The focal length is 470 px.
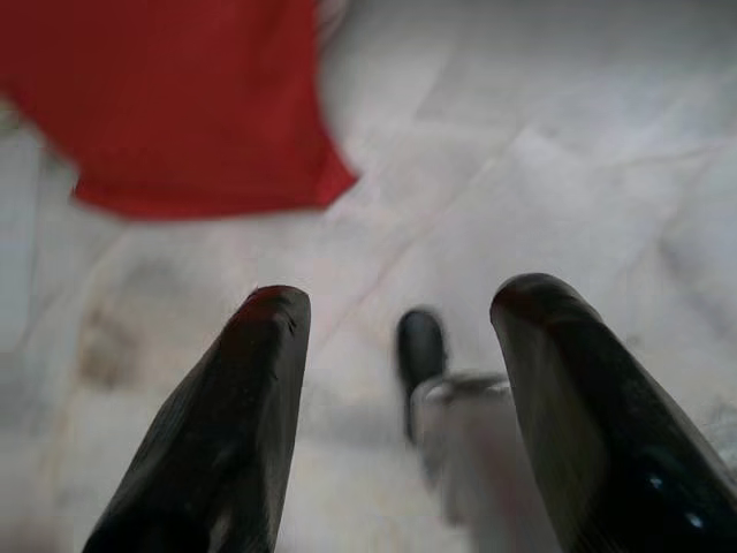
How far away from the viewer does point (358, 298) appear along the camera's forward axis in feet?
2.257

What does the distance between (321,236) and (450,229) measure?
191mm

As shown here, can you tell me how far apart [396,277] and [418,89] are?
11.77 inches

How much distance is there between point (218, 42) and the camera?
1.431 ft

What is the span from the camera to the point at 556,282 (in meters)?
0.093

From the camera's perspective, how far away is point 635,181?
69.9 centimetres

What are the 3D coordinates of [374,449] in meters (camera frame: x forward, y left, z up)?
(0.667, -0.007, -0.251)

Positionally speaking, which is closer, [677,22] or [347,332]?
[347,332]

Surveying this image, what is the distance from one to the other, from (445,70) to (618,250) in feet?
1.249

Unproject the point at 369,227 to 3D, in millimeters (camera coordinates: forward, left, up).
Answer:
(697, 2, 68)

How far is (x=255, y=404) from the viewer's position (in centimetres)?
6.2

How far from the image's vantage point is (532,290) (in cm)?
9.1

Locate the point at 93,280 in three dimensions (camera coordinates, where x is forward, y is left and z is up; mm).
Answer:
(736, 435, -11)

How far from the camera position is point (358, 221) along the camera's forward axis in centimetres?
69.9

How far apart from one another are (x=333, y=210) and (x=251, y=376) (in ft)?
2.133

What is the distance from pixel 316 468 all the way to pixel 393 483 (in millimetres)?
112

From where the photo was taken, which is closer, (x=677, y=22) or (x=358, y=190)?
(x=358, y=190)

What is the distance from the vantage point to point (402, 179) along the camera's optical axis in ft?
2.307

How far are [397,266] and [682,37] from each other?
0.702m

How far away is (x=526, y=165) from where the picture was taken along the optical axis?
70.0cm

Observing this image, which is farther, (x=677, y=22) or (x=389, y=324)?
(x=677, y=22)
